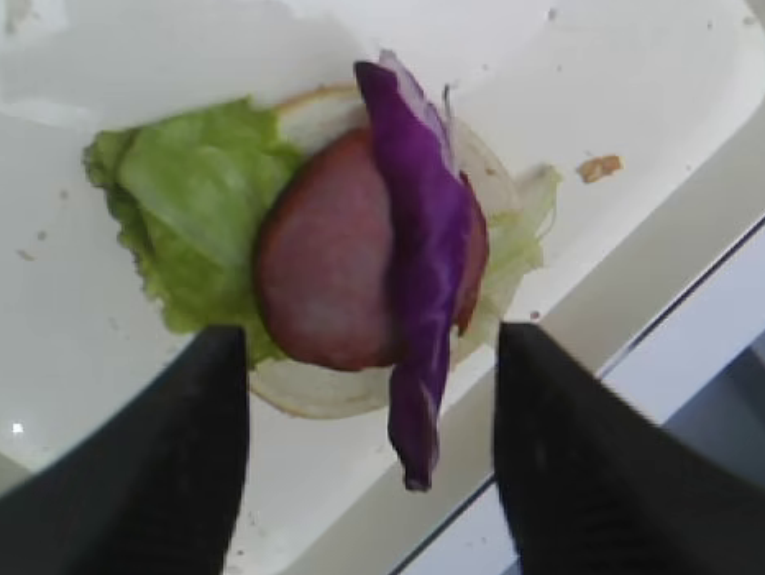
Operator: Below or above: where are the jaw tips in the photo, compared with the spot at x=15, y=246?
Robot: below
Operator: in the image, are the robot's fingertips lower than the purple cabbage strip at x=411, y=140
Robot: yes
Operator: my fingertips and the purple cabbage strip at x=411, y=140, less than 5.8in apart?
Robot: yes
